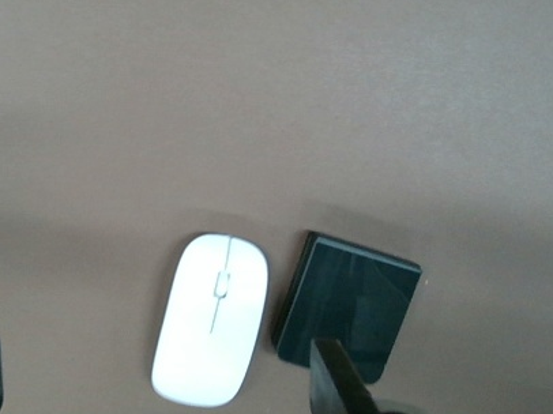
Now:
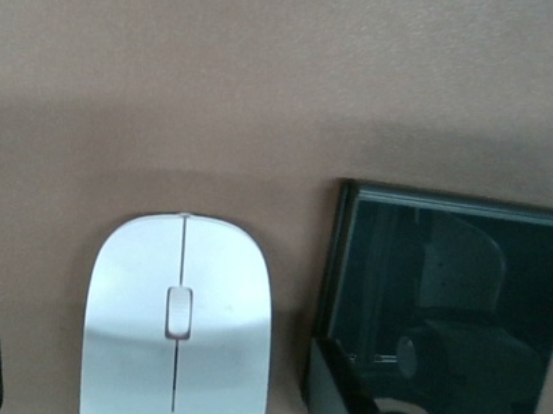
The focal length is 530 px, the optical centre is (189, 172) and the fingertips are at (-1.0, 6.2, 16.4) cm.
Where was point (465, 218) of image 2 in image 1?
[367, 260]
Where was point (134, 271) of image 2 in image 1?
[201, 260]
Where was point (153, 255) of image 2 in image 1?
[212, 253]
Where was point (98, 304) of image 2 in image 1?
[181, 275]
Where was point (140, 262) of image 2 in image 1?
[205, 256]
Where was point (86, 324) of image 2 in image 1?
[173, 285]
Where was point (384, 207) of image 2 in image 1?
[329, 248]
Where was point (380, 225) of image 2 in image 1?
[326, 258]
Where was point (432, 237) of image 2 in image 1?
[351, 269]
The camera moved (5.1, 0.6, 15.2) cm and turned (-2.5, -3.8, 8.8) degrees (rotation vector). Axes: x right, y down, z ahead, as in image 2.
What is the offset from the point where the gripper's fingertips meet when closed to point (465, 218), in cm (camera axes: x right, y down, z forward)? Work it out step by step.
Same point in image 1: (367, 260)
Lens distortion: small
With the camera's turn undone = (367, 260) rotated by (2.5, 3.8, -8.8) degrees = (416, 207)
Parallax in x = 416 − 465 = -49 px
Pixels from centre = 416 − 189 = 227 px
Depth = (focal length × move right − pixels from centre × move ahead) / parallax = (530 × 5.1 − 227 × 15.2) / (-49) = (2703 − 3450.4) / (-49) = -747.4 / (-49) = 15.3 cm
Right of the camera = (x − centre x) × depth / focal length = (465 − 189) × 15.3 / 530 = 8.0 cm
Down from the camera = (y − centre y) × depth / focal length = (218 − 172) × 15.3 / 530 = 1.3 cm
Offset = (right, down, depth) − fingertips = (8.0, 1.3, 15.3) − (-1.0, 6.2, 16.4) = (9.0, -4.9, -1.1) cm
Would closing now pinch that exact spot? no
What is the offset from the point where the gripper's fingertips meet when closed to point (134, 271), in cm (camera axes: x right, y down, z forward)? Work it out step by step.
Same point in image 1: (201, 260)
Lens distortion: small
With the camera's turn undone = (201, 260) rotated by (2.5, 3.8, -8.8) degrees = (248, 231)
Parallax in x = 248 − 134 = 114 px
Pixels from centre = 248 − 189 = 59 px
Depth = (focal length × move right − pixels from centre × move ahead) / parallax = (530 × 5.1 − 59 × 15.2) / 114 = (2703 − 896.8) / 114 = 1806.2 / 114 = 15.8 cm
Right of the camera = (x − centre x) × depth / focal length = (134 − 189) × 15.8 / 530 = -1.6 cm
Down from the camera = (y − centre y) × depth / focal length = (271 − 172) × 15.8 / 530 = 3.0 cm
Offset = (right, down, depth) − fingertips = (-1.6, 3.0, 15.8) − (-1.0, 6.2, 16.4) = (-0.6, -3.2, -0.6) cm
Would closing now pinch that exact spot? no
